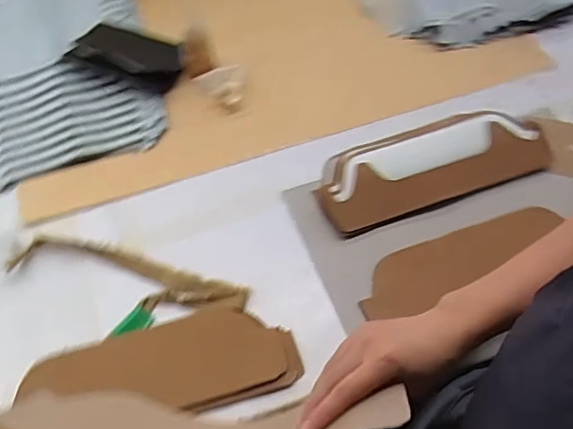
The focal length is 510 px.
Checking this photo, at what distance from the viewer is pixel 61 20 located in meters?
1.130

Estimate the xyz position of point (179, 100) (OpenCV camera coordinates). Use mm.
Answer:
(-204, -216, 988)

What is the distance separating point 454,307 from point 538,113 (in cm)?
70.6

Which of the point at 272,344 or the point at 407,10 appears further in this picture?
the point at 407,10

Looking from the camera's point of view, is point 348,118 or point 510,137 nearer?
point 510,137

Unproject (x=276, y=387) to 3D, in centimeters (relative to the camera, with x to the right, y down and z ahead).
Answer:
(-1.4, 24.9, 71.9)

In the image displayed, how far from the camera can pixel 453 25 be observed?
3.767ft

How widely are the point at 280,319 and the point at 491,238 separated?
372mm

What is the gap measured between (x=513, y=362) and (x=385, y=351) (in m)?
0.101

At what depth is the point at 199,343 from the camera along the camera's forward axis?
0.736 metres

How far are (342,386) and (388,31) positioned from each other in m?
0.934

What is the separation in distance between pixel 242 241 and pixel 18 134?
1.639ft

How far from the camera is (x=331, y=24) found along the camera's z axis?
112.6 cm

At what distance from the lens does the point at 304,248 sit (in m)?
0.860

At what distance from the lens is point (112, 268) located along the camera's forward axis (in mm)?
826

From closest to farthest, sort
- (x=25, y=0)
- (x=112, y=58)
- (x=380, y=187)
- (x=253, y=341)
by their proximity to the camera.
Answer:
(x=253, y=341) < (x=380, y=187) < (x=112, y=58) < (x=25, y=0)

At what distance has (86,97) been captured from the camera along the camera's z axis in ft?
3.325

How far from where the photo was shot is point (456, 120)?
1004mm

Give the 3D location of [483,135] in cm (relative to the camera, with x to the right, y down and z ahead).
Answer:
(35.1, -13.9, 94.6)

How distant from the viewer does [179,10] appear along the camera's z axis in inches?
48.81

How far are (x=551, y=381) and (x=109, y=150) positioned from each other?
0.852m

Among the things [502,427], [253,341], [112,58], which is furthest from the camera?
[112,58]

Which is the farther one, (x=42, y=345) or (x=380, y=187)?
(x=380, y=187)
